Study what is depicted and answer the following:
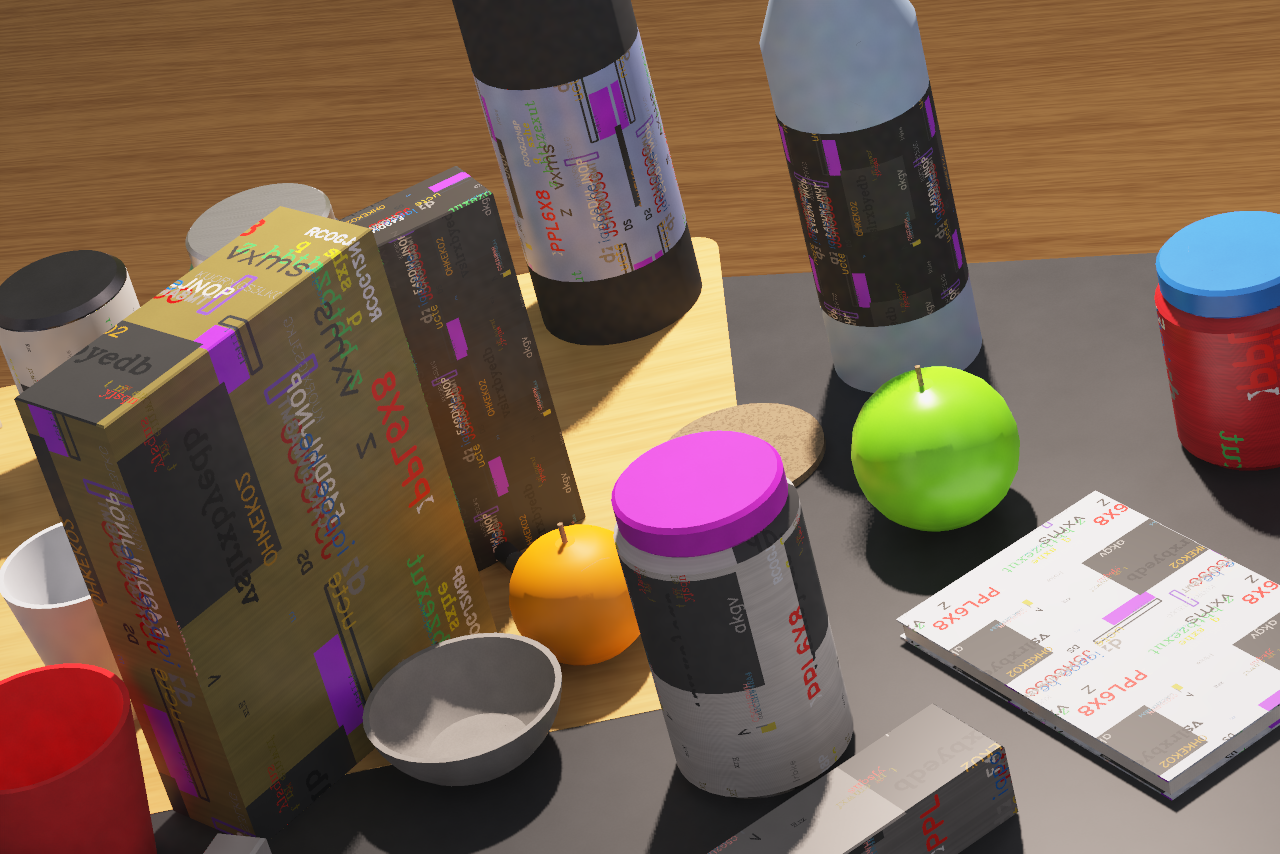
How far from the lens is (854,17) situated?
161.5cm

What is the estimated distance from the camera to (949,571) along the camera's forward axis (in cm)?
158.4

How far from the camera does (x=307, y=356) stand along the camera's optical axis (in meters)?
1.484

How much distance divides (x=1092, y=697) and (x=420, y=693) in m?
0.308

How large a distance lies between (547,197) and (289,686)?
361 mm

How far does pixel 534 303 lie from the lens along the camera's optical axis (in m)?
1.873

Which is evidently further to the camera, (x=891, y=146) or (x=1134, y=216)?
(x=1134, y=216)

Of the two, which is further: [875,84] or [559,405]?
[559,405]

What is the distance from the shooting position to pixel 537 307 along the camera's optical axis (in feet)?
6.130

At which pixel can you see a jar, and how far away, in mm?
(731, 614), 1419 mm

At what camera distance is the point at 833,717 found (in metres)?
1.471

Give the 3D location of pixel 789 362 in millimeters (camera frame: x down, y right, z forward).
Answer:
(-33, 76, 1765)

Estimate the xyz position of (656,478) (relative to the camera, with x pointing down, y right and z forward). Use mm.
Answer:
(21, 7, 1436)

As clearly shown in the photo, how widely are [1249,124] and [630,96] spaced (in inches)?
65.21

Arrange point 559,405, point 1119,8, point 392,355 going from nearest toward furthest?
1. point 392,355
2. point 559,405
3. point 1119,8

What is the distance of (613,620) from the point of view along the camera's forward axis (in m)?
1.554

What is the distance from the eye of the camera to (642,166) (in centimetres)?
177.6

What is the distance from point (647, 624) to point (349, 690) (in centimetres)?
17.4
